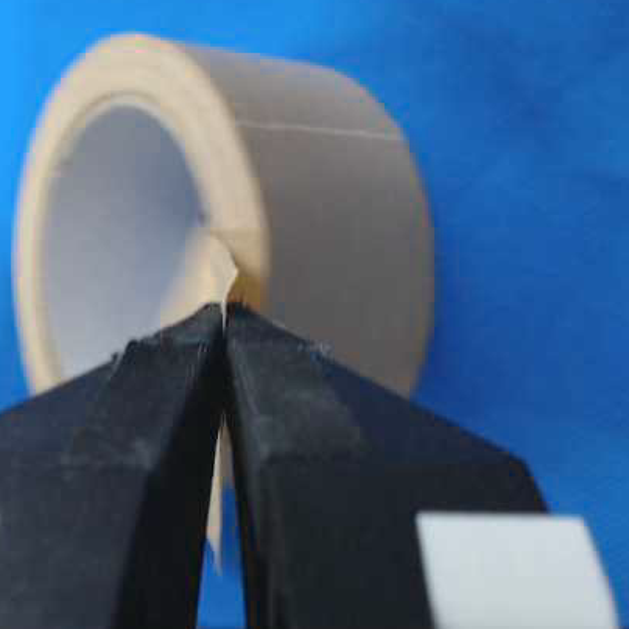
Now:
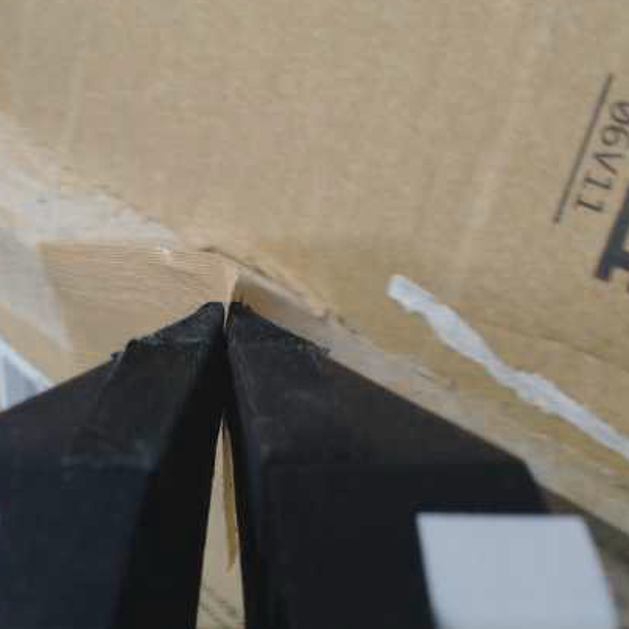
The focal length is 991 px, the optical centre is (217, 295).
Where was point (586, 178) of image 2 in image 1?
out of view
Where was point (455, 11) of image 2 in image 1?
out of view
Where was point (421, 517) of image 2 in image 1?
on the gripper
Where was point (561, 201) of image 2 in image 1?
out of view
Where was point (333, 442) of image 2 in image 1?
on the gripper
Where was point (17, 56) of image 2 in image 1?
out of view
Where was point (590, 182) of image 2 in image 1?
out of view
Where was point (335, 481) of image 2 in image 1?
on the gripper
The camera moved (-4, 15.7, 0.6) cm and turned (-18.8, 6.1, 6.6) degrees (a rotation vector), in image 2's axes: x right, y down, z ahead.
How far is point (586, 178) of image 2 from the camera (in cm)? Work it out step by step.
Same point in image 1: out of view, so can't triangulate
Estimated depth ≈ 12.5 cm
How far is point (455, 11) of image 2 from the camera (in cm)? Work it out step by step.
Same point in image 1: out of view, so can't triangulate
Estimated depth ≈ 13.3 cm
